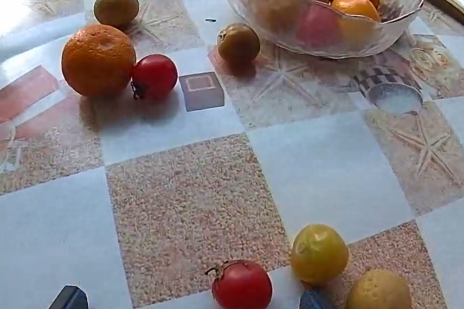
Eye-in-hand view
Tell which is farther away: the red tomato seen at (154, 77) or the tan fruit seen at (378, 302). Answer: red tomato
With the gripper opened to 0.91 centimetres, will the red tomato seen at (154, 77) fit between the fingers? Yes or no? Answer: No.
Work out how far the yellow fruit seen at (318, 253) is from the camera's viewpoint. Answer in cm. Just the number. Answer: 11.0
